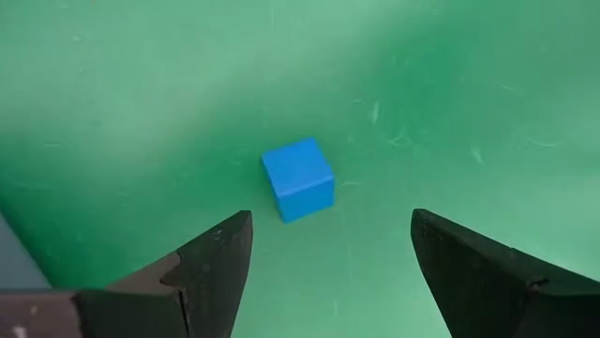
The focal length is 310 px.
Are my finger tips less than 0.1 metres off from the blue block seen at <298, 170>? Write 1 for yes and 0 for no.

1

